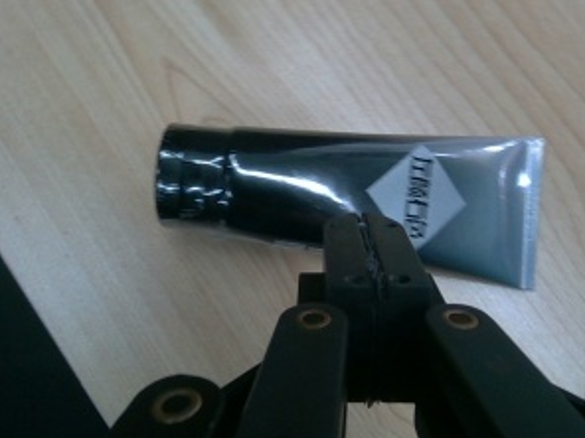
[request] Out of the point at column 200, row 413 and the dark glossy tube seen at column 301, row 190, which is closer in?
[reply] point at column 200, row 413
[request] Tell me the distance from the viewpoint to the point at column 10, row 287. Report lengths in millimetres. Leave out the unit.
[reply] 183
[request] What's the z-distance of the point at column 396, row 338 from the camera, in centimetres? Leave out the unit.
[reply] 7.7
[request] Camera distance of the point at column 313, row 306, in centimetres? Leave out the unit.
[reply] 7.6
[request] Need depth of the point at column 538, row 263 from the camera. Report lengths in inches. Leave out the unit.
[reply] 6.6
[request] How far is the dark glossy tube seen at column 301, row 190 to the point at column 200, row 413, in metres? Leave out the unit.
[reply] 0.100
